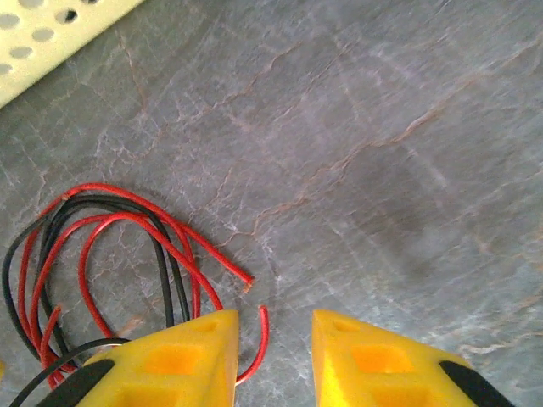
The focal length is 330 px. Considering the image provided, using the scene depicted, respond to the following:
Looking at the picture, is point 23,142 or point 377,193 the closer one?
point 377,193

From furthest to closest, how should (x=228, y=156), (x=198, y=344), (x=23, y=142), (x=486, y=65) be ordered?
(x=23, y=142) > (x=228, y=156) > (x=486, y=65) > (x=198, y=344)

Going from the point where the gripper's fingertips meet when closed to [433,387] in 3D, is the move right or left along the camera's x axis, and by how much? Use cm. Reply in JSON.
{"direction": "right", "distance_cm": 2.7}

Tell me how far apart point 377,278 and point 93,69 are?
0.169 metres

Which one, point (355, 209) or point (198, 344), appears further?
point (355, 209)

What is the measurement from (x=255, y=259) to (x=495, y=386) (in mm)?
107

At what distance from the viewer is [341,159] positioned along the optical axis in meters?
0.136

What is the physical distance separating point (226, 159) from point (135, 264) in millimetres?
75

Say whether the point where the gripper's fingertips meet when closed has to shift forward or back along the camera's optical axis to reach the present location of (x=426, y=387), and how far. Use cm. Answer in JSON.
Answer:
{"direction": "back", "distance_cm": 3.6}

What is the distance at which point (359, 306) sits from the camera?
0.140 meters

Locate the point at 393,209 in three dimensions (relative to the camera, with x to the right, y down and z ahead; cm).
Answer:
(4.7, 0.4, 13.2)

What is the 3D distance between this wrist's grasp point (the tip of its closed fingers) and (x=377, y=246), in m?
0.061

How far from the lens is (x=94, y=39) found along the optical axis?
164 millimetres

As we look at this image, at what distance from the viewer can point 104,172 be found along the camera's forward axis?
17.1 cm

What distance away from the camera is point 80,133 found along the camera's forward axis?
6.82 inches

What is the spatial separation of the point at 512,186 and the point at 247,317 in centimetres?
12.2

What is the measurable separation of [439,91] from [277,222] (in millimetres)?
82

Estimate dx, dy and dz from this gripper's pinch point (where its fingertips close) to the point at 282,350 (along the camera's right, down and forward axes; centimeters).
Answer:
(0.3, 3.4, 5.9)

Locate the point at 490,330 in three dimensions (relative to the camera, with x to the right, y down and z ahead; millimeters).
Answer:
(83, 50, 126)

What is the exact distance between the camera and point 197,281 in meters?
0.159

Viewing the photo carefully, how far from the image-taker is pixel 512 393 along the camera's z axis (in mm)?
126

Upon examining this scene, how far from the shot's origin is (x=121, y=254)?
17.4 centimetres

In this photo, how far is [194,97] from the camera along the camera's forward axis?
0.499 feet

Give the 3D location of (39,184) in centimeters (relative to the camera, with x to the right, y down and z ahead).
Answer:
(-13.3, -0.9, 18.5)

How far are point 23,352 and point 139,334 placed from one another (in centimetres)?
9.1

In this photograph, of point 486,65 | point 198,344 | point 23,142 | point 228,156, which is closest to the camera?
point 198,344
